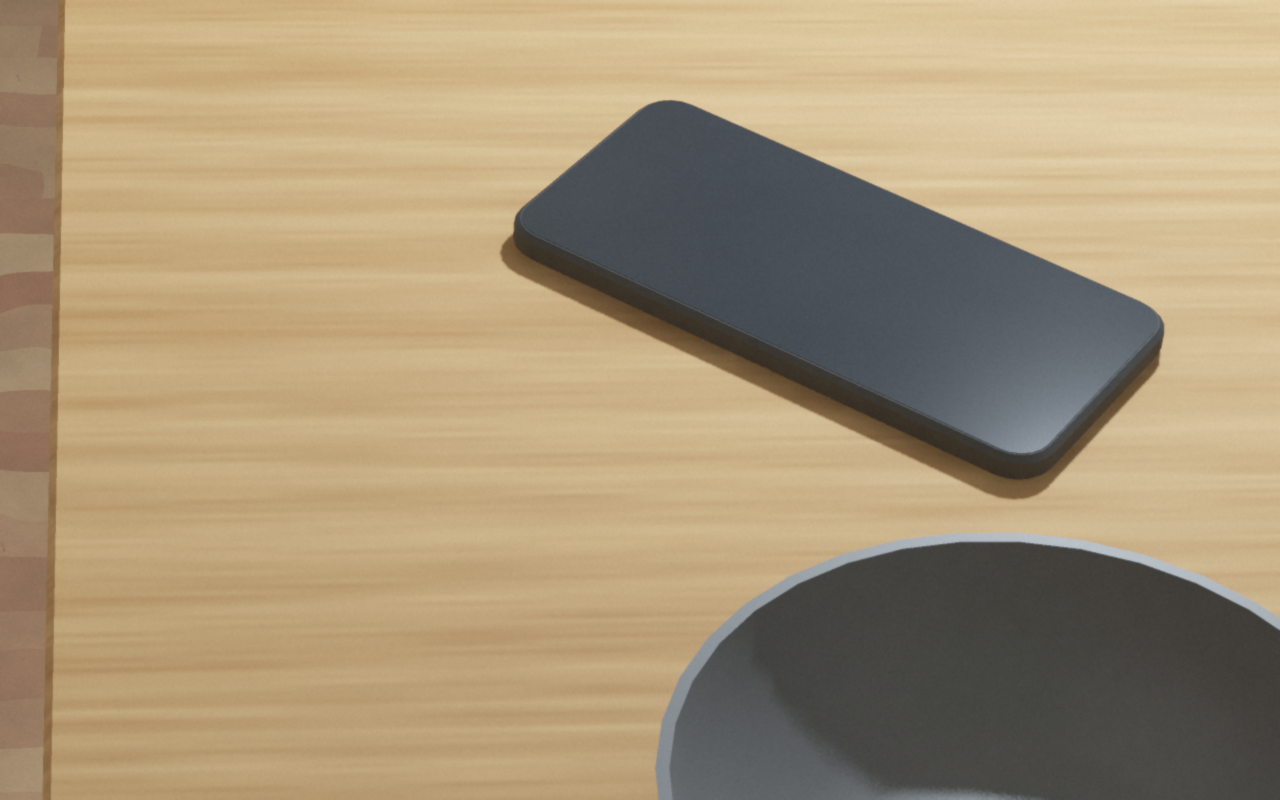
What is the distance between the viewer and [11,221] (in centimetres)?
208.7

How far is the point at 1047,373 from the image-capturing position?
3.413 ft

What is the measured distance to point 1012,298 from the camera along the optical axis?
1063mm

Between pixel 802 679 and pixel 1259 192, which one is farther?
pixel 1259 192

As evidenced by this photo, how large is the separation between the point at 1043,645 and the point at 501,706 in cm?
12.4

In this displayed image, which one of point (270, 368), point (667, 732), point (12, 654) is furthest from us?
point (12, 654)

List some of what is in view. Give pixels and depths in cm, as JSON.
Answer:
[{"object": "phone", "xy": [843, 287], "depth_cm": 106.2}]

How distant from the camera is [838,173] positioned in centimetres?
109.9

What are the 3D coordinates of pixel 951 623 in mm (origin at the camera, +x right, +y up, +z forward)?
(71, -51, 941)

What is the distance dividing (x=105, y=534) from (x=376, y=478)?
0.223 feet

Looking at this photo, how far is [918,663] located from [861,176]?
0.211 meters

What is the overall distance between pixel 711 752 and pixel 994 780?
0.073 m

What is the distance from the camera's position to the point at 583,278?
106.6 centimetres

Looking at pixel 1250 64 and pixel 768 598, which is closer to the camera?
pixel 768 598

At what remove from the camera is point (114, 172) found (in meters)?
1.093

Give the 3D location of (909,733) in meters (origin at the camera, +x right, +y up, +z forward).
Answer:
(0.061, -0.075, 0.935)

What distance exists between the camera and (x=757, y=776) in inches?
35.84

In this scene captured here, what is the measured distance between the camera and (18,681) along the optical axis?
6.018 ft
